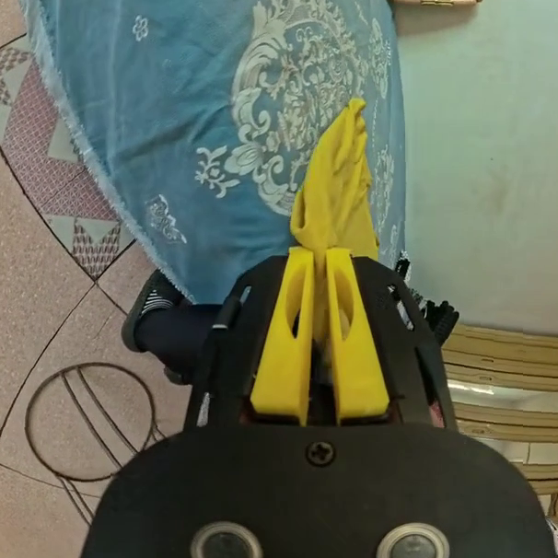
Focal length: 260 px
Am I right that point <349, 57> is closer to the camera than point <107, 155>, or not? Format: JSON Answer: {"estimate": false}
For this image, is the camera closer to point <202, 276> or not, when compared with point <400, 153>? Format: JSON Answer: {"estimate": true}
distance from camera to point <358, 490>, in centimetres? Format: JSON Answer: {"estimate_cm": 4.2}
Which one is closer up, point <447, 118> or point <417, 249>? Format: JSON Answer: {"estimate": "point <447, 118>"}
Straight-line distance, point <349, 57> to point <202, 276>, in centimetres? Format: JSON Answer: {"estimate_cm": 54.0}
